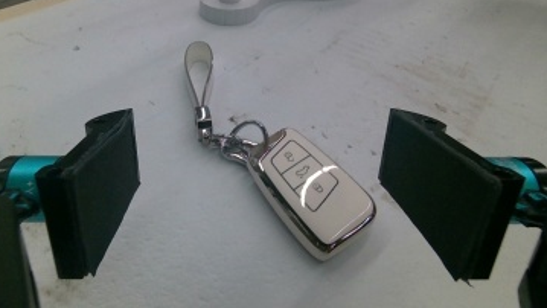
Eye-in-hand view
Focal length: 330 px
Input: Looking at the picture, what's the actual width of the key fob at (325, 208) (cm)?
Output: 3.9 centimetres
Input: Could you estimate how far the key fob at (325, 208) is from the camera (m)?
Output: 0.149 metres
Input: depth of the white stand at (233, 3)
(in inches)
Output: 12.2 inches
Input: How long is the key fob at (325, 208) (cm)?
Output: 6.2 centimetres
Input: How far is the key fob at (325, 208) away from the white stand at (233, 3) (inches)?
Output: 8.9 inches
